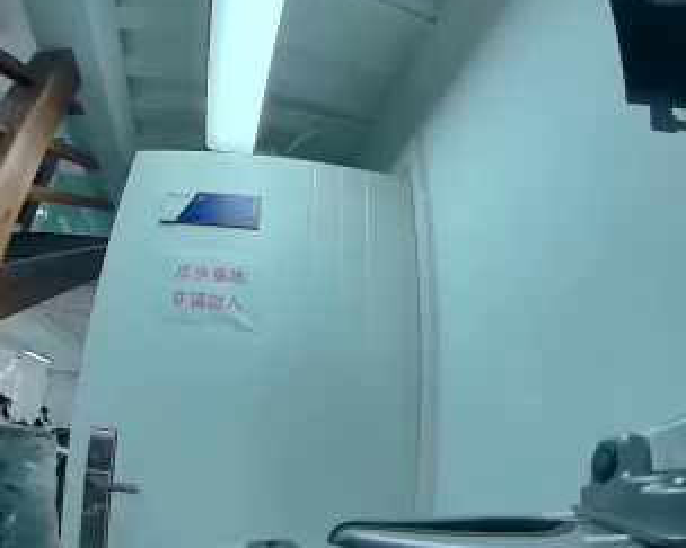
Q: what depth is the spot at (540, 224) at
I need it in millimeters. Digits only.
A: 673
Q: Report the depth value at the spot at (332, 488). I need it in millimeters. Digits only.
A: 695
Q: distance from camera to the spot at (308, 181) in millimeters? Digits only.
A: 1062
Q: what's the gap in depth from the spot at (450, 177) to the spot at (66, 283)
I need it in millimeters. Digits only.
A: 300
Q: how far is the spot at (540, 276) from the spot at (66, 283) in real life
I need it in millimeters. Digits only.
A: 1754
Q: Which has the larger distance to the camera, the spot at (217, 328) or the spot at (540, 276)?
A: spot at (217, 328)
